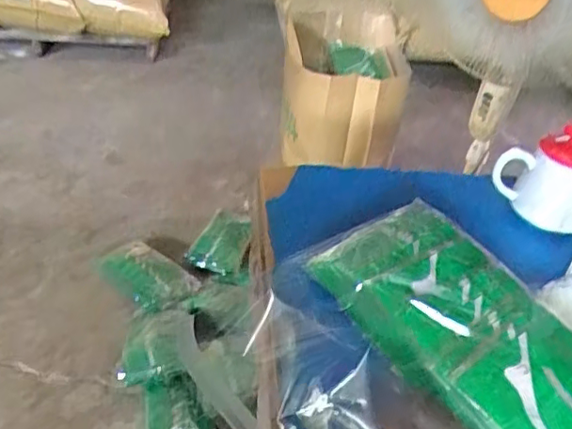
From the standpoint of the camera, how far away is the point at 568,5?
1.050m

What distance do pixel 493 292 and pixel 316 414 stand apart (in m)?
0.193

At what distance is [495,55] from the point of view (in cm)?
108.9

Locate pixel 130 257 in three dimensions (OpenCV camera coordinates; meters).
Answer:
(-0.394, 0.108, 1.489)

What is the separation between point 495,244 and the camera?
0.673 meters

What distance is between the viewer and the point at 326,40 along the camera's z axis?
121.0cm

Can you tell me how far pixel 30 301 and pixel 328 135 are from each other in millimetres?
796

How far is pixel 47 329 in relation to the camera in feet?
4.252

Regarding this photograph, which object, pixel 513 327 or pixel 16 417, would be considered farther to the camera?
pixel 16 417

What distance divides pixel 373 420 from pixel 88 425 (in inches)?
36.08

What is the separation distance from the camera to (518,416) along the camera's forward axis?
44.5 centimetres

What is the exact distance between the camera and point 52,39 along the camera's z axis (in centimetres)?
247.0

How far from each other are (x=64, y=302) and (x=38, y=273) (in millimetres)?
122

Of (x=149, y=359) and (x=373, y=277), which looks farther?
(x=149, y=359)

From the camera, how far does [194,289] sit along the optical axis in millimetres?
1475

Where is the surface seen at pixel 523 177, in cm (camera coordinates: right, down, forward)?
(26.6, -4.2, 65.6)

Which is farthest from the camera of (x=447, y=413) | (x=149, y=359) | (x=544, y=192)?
(x=149, y=359)

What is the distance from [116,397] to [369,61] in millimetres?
880

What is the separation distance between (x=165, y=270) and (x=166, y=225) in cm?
15.5

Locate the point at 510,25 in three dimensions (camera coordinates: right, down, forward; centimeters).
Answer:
(39.3, -33.0, 102.5)

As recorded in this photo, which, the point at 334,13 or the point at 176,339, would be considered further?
the point at 176,339

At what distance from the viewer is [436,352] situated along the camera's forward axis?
47.5 centimetres

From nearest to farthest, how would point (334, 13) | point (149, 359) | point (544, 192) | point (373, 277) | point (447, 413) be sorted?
point (447, 413)
point (373, 277)
point (544, 192)
point (334, 13)
point (149, 359)
